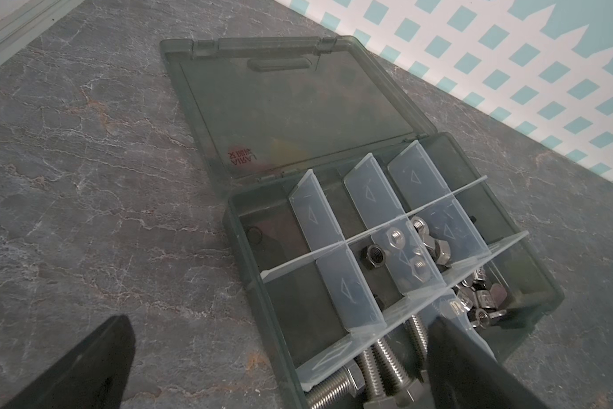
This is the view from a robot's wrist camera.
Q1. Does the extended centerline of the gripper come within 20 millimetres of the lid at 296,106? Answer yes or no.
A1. No

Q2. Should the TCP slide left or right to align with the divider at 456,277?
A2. The answer is right.

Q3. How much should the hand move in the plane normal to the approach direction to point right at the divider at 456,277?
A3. You'd move 163 millimetres right and 114 millimetres down.

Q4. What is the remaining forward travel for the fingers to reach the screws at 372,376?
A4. Roughly 75 millimetres.

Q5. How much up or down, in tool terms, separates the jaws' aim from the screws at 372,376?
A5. 153 millimetres down in the tool frame.

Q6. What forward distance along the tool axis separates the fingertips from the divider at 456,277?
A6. Looks like 131 millimetres.

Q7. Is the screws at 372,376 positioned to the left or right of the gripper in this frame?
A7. Hmm, right.

